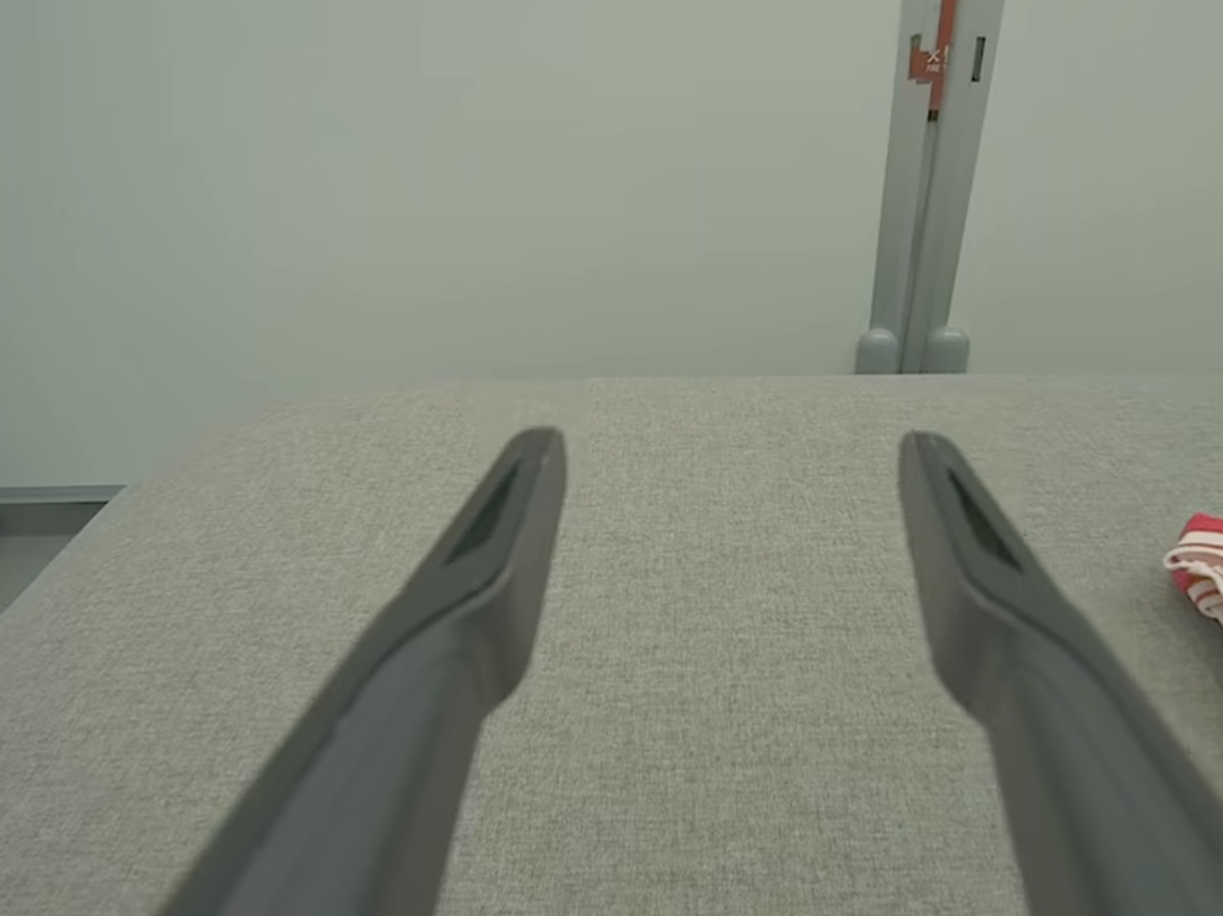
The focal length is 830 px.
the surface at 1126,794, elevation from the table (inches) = 6
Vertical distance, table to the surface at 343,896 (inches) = 6
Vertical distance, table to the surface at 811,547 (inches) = 0
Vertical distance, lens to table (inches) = 9
